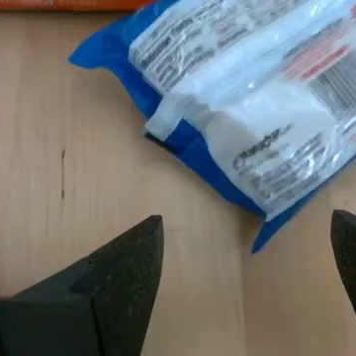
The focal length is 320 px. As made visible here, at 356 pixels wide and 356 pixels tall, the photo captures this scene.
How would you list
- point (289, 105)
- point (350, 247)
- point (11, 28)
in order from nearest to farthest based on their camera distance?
1. point (350, 247)
2. point (289, 105)
3. point (11, 28)

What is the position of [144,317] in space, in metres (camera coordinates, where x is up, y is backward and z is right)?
(-0.037, -0.086, -0.009)

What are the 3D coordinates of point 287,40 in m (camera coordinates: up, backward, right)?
(0.055, -0.125, 0.044)

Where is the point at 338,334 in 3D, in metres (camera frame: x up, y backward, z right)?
(-0.066, -0.127, 0.068)

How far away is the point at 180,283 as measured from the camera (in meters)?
0.12

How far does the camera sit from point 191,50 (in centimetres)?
12.4

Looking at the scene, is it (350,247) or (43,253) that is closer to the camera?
(350,247)

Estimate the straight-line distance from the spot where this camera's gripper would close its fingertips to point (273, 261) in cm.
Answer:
3.4

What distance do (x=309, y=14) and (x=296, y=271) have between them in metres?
0.11

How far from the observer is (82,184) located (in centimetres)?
13.0

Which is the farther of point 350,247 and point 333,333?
point 333,333

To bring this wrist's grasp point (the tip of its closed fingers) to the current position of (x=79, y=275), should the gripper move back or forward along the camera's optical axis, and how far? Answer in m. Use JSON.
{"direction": "back", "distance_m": 0.040}

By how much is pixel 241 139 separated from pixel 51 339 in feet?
0.29

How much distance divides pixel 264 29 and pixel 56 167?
9.8 centimetres

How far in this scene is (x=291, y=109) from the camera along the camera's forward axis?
11.8 centimetres

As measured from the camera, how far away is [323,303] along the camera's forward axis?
0.13 m

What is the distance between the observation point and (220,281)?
5.01 inches

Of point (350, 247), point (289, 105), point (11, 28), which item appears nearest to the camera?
point (350, 247)

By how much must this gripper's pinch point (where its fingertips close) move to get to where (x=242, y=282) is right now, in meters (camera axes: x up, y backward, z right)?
(-0.024, -0.021, 0.003)

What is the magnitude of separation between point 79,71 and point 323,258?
0.438ft

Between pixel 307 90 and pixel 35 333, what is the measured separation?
117mm

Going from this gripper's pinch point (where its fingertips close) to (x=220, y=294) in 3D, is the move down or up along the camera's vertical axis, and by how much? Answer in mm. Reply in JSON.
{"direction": "down", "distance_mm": 27}

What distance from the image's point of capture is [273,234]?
0.429ft

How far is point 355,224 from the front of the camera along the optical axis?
8.7 centimetres

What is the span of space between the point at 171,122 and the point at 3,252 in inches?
3.01

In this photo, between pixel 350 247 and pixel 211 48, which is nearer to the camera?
pixel 350 247

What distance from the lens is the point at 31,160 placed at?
0.427 feet
